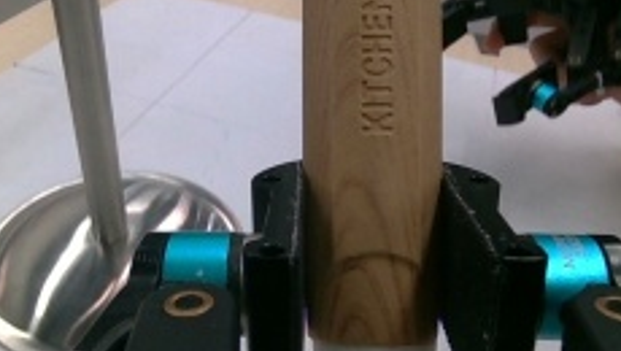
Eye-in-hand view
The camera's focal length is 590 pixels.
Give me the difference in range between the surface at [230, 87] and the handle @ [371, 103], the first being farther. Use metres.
~0.397 m
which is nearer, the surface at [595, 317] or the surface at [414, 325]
The surface at [595, 317]
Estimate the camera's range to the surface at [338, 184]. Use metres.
~0.094 m
